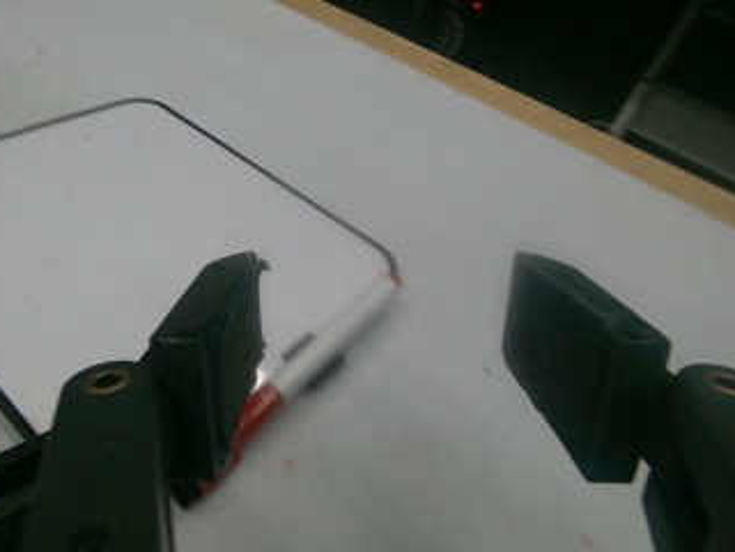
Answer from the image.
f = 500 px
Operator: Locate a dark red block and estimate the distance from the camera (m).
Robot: no dark red block in this image
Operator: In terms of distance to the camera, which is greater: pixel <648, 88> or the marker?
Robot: pixel <648, 88>
